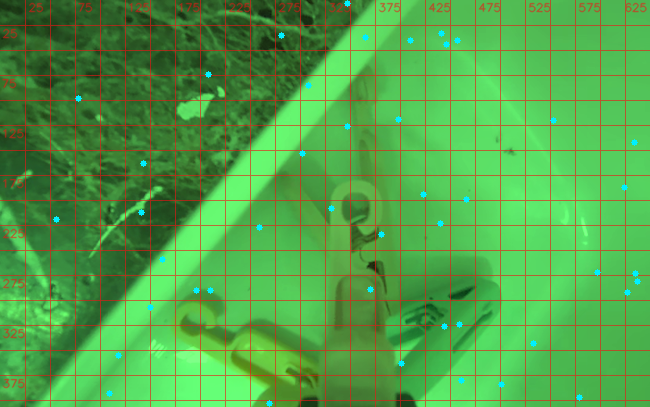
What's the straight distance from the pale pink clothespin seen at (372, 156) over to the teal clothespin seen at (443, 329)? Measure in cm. 6.2 cm or so.
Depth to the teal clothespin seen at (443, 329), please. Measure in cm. Roughly 14.1 cm from the viewpoint.
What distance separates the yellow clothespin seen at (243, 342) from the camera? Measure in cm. About 13.6 cm.
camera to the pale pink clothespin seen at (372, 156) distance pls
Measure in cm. Roughly 13.6 cm from the viewpoint.
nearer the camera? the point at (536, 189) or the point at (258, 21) The point at (258, 21), by the look of it.
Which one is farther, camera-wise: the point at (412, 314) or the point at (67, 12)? The point at (412, 314), by depth.
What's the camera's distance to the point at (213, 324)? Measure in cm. Around 13.4 cm.
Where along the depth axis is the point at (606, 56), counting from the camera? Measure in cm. Depth: 10.3 cm.
